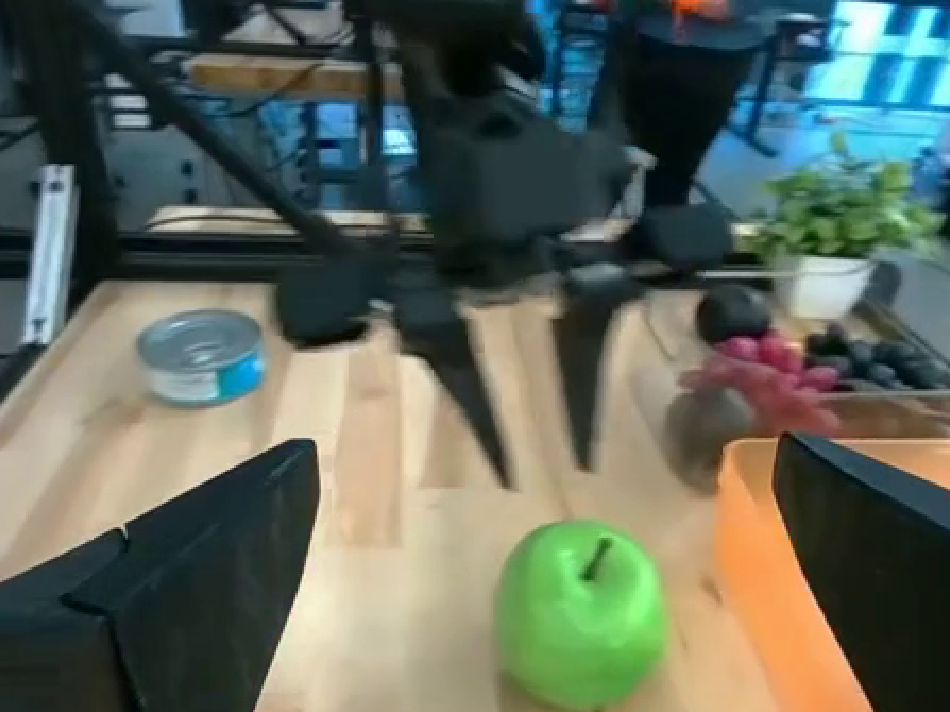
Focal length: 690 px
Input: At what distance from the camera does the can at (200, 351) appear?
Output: Roughly 48.9 centimetres from the viewpoint.
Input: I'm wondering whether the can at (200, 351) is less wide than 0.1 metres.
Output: yes
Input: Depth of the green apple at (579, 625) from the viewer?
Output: 28.2 centimetres.
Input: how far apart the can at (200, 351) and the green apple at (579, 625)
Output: Approximately 33.9 centimetres.
